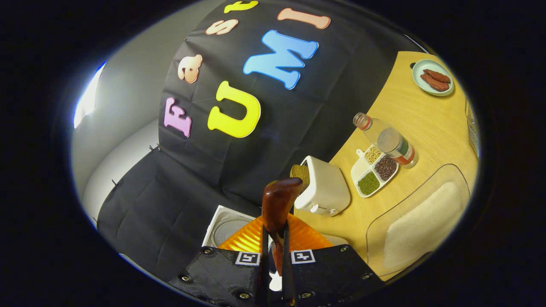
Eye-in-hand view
<question>How far does the camera sit from the cooker lid at (x=225, y=227)?</question>
<answer>It's about 16 in away.</answer>
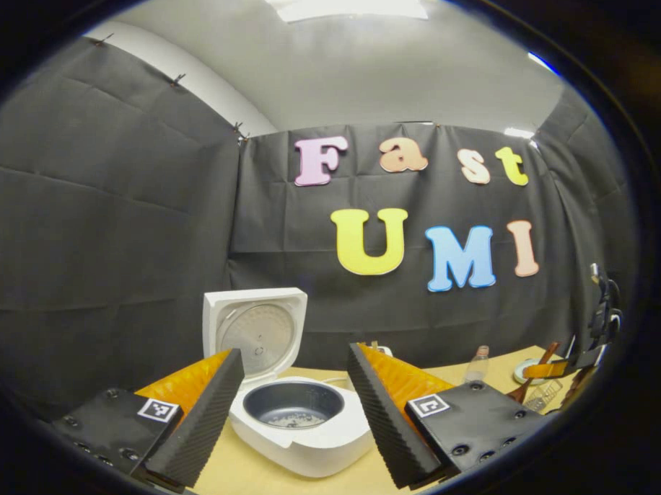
<question>How far does the camera sit from the surface at (x=294, y=386)?</question>
<answer>It's about 19 in away.</answer>
